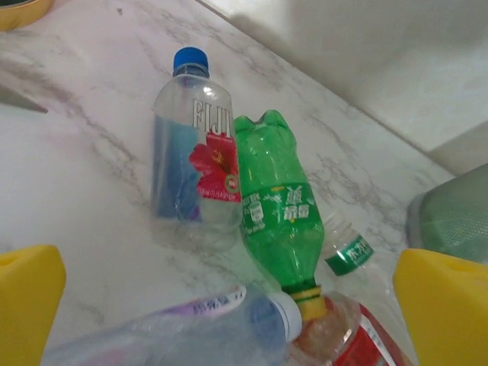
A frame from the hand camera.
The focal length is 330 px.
<question>Find the blue-capped bottle at <195, 182> in the image. Is the dimpled green bottle at <281, 226> to the right or left of it?</question>
<answer>right</answer>
<question>Is the width of the dimpled green bottle at <281, 226> larger than 0.1 m? Return a boolean.</question>
<answer>false</answer>
